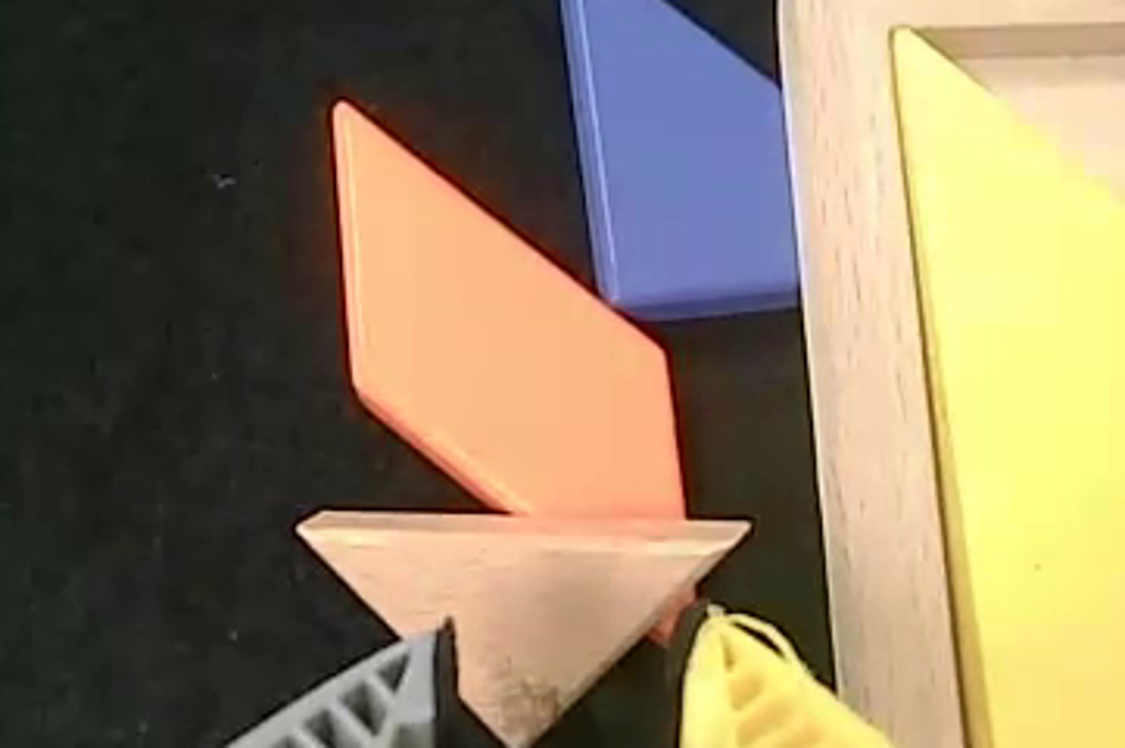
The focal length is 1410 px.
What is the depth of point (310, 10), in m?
0.175
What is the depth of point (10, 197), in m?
0.169
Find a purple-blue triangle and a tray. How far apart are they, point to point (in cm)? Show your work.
Purple-blue triangle: at (680, 148), depth ~ 16.5 cm
Tray: at (842, 350), depth ~ 15.6 cm
Offset across the image ~ 3.0 cm
Depth offset = 16.5 - 15.6 = 0.9 cm
Straight-line distance = sqrt(offset across the image**2 + depth offset**2) = sqrt(3.0**2 + 0.9**2) = 3.1 cm
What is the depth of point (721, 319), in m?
0.165
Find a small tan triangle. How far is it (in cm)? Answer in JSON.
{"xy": [525, 599], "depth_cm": 14.7}
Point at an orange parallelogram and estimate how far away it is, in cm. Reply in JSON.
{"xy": [500, 335], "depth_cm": 15.8}
